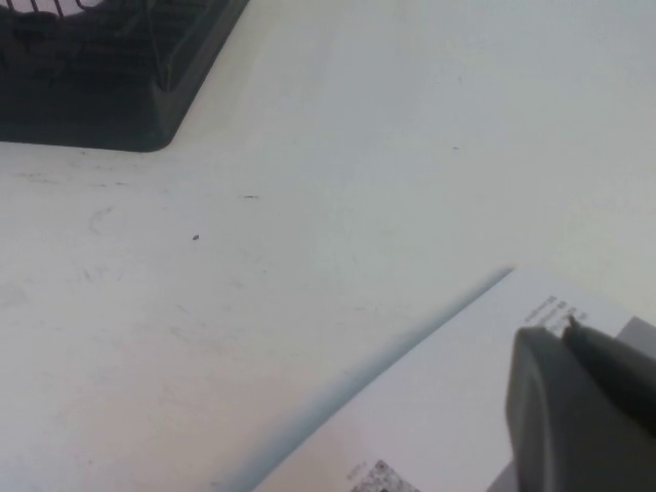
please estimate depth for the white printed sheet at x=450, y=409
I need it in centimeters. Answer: 25.2 cm
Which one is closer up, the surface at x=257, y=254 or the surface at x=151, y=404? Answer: The surface at x=151, y=404
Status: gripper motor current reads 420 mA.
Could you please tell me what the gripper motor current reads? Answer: The gripper motor current reads 420 mA.
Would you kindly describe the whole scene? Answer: A pale, scuffed surface fills most of the view, with part of a dark basket-like container at the top left. A white sheet with some printing lies at the lower right, casting a soft shadow along its edge. A dark, blurry gripper part reaches in from the right edge.
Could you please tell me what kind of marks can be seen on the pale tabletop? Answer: Small dark scuffs and specks
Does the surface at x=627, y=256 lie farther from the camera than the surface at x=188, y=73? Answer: No
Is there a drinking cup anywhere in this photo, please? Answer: No, there is no drinking cup in view.
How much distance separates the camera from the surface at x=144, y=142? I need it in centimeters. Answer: 39.7 cm
